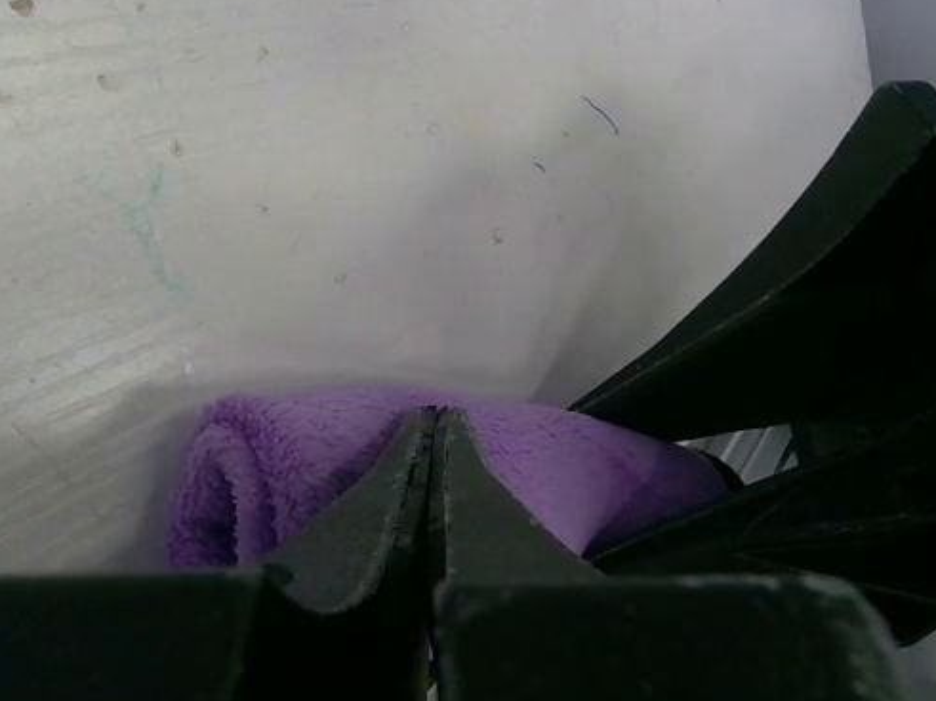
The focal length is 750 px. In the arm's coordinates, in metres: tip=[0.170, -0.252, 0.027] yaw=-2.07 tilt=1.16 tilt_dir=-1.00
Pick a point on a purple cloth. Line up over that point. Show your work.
Purple cloth: pixel (271, 461)
Where the gripper would land: (359, 414)
Offset right in the image ≈ -0.036 m
Offset up in the image ≈ -0.005 m
Image right, in the arm's axes = (cos(yaw), sin(yaw)) = (cos(-2.07), sin(-2.07)) = (-0.479, -0.878)
Image up, in the arm's axes = (-sin(yaw), cos(yaw)) = (0.878, -0.479)
Move = offset right × image right + offset up × image up = -0.036 × (-0.479, -0.878) + (-0.005) × (0.878, -0.479) = (0.013, 0.034) m
Goal = tip + move = (0.170, -0.252) + (0.013, 0.034) = (0.183, -0.218) m
Length of the move = √(0.013² + 0.034²) = 0.036 m
Lined up before the move (within 0.02 m)? 0.036 ≥ 0.02, so no
